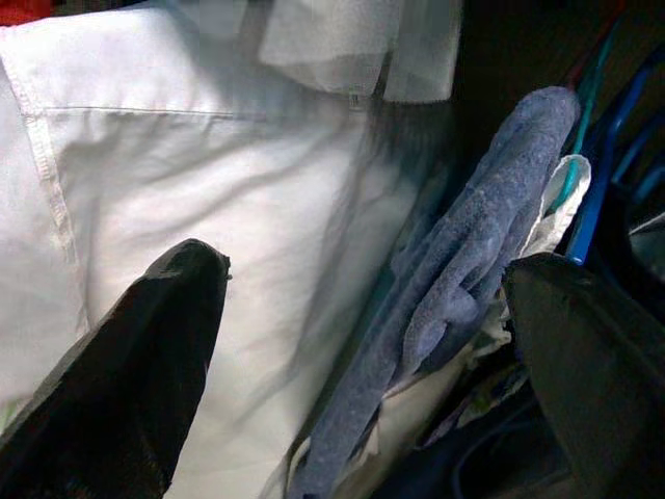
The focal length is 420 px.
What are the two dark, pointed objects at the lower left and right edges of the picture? The gripper's fingers
Say the depth of the surface at x=596, y=392. I need it in centimetres. Digits only. 6.9
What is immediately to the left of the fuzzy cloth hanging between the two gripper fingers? A white fabric item is to the left of the fuzzy cloth.
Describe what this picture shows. A gripper with two dark fingers reaches toward clothes and cloths, including white fabric and a fuzzy grey-blue cloth, with coloured hangers on the right.
